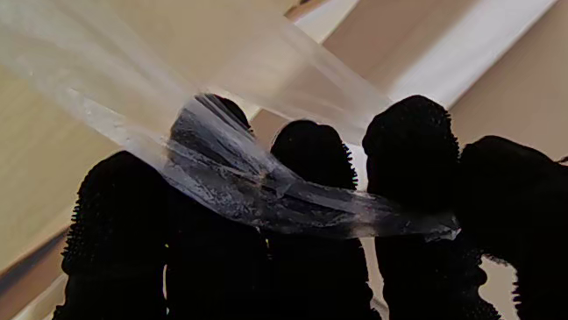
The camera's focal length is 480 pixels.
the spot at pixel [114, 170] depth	4 inches.
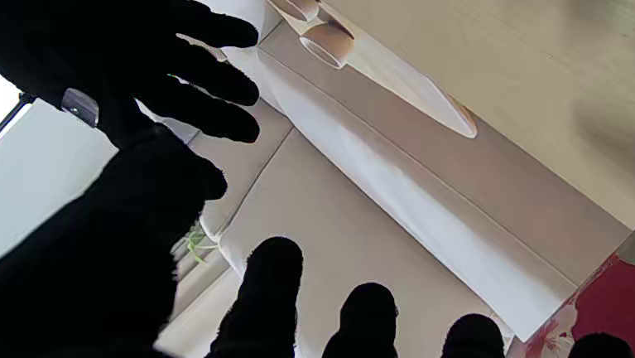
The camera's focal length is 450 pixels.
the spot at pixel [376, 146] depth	25 inches.
